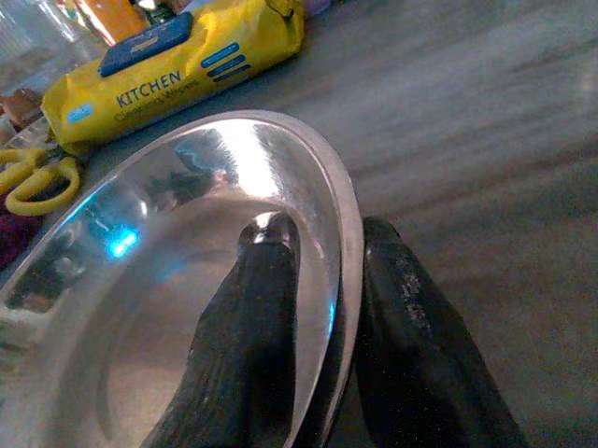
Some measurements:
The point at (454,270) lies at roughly 11 cm from the camera.
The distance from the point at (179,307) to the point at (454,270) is 11 cm.
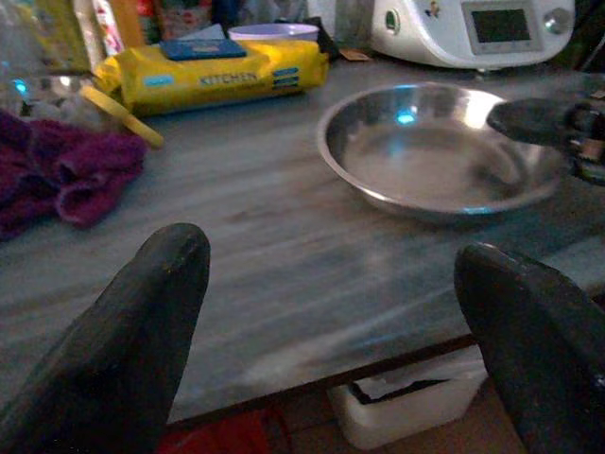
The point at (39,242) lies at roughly 22 cm from the camera.
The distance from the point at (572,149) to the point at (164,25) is 52 cm.
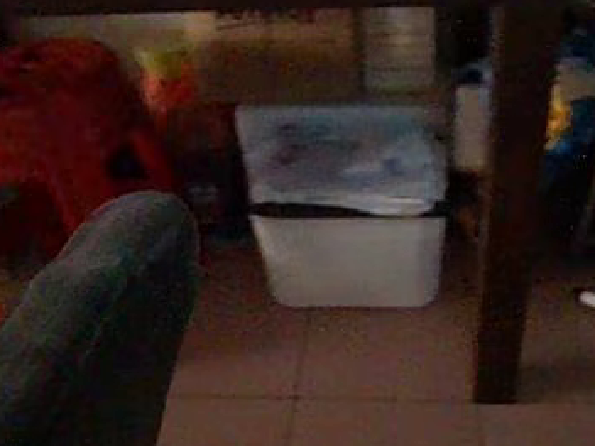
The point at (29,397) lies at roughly 6 cm from the camera.
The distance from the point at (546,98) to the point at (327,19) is 54 cm.
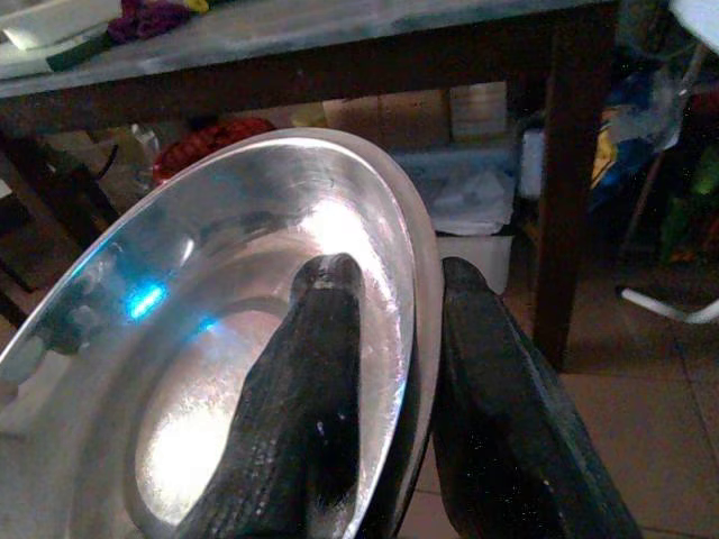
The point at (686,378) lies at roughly 87 cm from the camera.
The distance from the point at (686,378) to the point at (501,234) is 44 cm.
